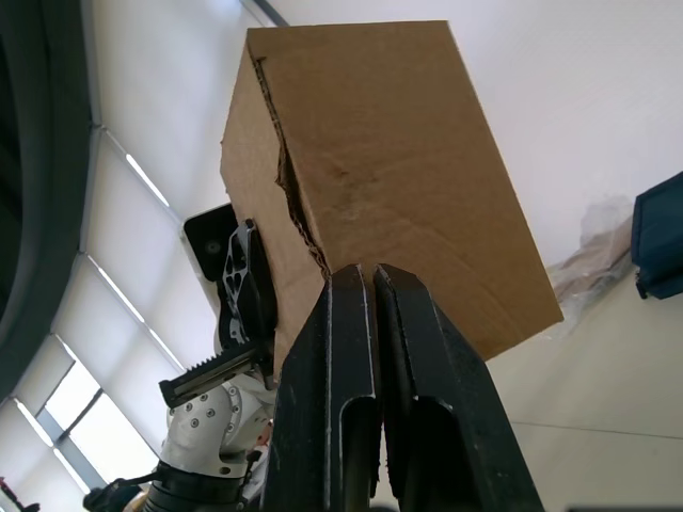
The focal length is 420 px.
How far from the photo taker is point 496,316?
4.56 inches

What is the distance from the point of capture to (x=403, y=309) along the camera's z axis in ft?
0.24

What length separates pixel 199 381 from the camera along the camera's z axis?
0.18 metres

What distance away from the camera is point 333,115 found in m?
0.11

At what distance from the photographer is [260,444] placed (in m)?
0.28

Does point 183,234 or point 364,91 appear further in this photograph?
point 183,234

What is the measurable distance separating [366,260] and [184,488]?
0.23m

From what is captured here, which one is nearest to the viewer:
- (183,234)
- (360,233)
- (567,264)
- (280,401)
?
(280,401)

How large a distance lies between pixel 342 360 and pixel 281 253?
0.254ft

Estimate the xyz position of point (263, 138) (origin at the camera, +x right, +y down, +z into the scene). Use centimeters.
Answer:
(-2.3, -3.4, 12.1)

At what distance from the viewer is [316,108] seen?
0.11 m

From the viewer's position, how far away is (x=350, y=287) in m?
0.08

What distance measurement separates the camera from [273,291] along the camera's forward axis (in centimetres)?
16.2

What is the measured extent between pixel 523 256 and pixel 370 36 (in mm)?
80

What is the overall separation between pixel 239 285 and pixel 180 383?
49 millimetres

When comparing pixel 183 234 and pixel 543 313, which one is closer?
pixel 543 313

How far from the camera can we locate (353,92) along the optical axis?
0.12 m

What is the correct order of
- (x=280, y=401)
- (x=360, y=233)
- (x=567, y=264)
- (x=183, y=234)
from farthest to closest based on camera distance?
(x=567, y=264)
(x=183, y=234)
(x=360, y=233)
(x=280, y=401)

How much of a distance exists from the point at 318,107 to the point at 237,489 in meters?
0.25

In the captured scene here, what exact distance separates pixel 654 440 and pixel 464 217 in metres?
0.34

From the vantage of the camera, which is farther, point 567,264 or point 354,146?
point 567,264

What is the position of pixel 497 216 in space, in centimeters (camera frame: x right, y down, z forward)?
(4.6, -1.2, 12.5)

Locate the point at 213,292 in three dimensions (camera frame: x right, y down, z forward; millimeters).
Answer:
(-73, 22, 238)
